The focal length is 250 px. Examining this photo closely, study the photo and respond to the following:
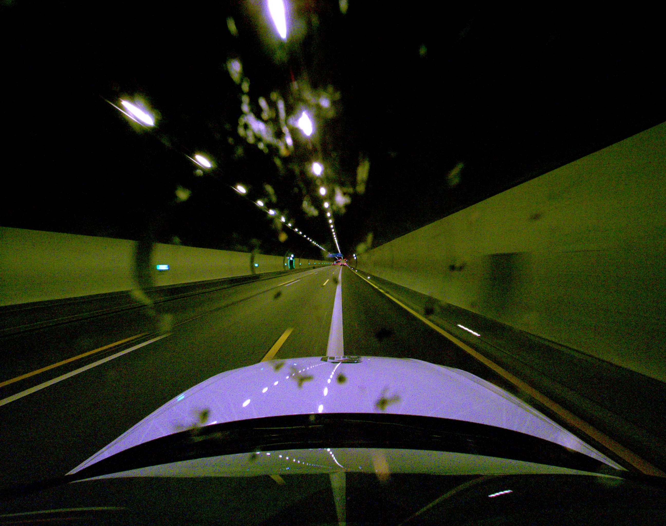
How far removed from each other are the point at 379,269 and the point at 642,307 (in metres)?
22.0

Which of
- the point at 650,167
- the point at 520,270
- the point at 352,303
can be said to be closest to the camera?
the point at 650,167

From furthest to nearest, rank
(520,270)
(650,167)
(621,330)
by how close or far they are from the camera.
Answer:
(520,270), (621,330), (650,167)

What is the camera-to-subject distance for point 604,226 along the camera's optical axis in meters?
3.69

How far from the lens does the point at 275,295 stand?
11.9 meters

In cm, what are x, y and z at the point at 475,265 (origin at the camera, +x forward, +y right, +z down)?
(725, 400, 12)

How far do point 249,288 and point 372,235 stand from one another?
13.6 meters

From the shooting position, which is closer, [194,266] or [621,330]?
[621,330]

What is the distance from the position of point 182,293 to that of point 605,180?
1391cm

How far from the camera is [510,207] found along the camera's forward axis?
18.3ft

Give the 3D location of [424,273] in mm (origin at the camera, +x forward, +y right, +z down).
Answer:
(11545, 4036, 545)

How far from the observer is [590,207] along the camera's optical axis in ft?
12.6

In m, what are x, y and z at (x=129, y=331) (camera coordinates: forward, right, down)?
(5.63, -4.69, 1.56)

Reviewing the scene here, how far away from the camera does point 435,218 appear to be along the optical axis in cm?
972

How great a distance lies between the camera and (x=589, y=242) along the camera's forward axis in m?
3.93

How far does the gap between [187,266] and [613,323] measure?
24.0 meters

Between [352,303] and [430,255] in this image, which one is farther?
[430,255]

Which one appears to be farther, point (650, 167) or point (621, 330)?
point (621, 330)

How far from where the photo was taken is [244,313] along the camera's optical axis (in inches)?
301

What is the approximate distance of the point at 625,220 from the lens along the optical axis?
3.41m

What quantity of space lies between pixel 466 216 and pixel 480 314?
2.89m

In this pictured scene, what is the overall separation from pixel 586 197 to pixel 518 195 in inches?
56.6

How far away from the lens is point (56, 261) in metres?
11.3
